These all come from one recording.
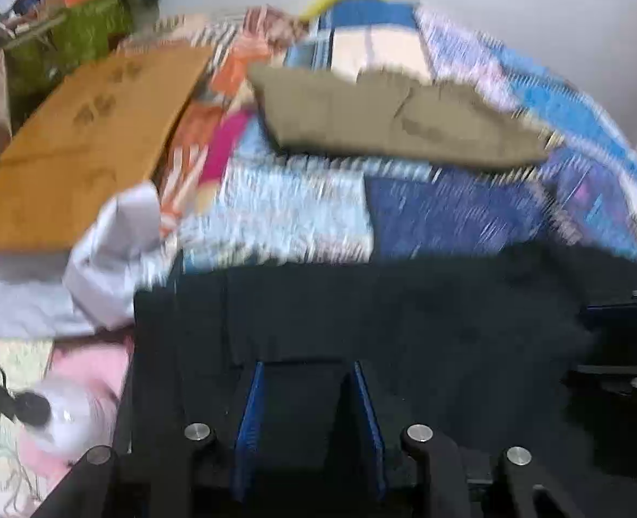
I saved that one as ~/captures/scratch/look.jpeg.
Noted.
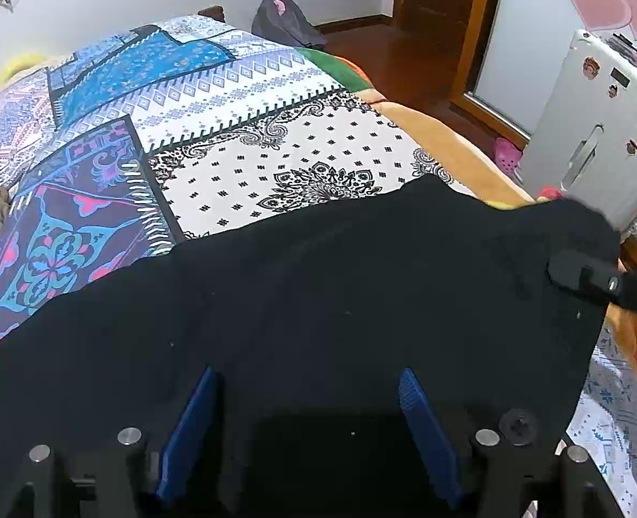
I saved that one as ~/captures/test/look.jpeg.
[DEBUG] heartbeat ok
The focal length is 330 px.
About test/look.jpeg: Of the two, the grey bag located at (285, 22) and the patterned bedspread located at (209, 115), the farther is the grey bag.
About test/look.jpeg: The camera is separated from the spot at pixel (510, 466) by 2.2 inches.
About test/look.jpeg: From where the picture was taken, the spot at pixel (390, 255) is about 7.0 inches away.
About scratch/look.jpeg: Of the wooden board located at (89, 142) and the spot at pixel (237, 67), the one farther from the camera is the spot at pixel (237, 67).
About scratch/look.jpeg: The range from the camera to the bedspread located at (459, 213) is 10.8 inches.
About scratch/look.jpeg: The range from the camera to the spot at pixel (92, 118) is 15.6 inches.
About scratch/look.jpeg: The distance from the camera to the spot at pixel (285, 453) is 4.3 inches.
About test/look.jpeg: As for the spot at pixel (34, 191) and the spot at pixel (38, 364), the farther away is the spot at pixel (34, 191).
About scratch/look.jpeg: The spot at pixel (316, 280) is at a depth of 6.0 inches.
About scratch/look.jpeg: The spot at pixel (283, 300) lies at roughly 5.7 inches from the camera.
